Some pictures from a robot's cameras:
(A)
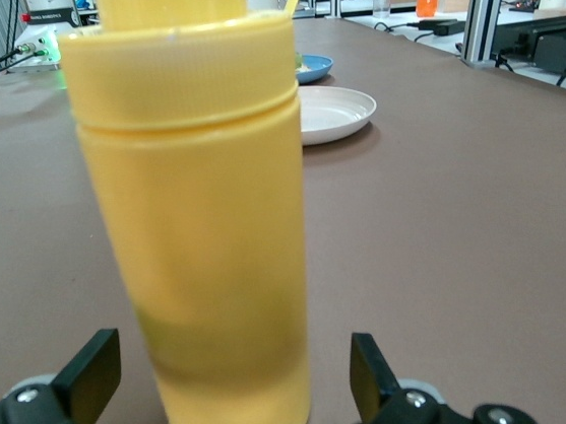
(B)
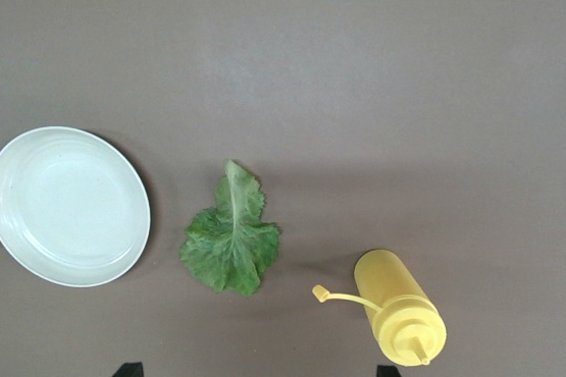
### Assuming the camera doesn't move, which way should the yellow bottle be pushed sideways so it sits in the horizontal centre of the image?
Left.

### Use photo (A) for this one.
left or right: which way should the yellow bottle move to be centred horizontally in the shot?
Right.

